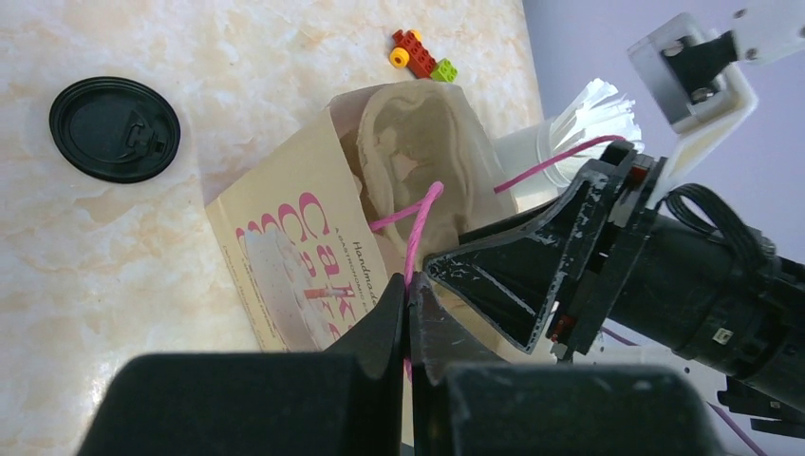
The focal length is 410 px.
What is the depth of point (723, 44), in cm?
14.1
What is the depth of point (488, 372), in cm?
3.3
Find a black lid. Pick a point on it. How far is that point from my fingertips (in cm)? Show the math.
Where the fingertips would meet: pixel (409, 281), depth ≈ 14.9 cm
Black lid: pixel (113, 119), depth ≈ 35.9 cm
Forward = object depth - fingertip depth = 35.9 - 14.9 = 21.0 cm
Right of the fingertips ≈ -26.2 cm
Down from the fingertips ≈ -11.6 cm
Distance = sqrt(forward^2 + right^2 + down^2) = sqrt(21.0^2 + (-26.2)^2 + (-11.6)^2) = 35.5 cm
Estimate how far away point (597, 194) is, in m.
0.17
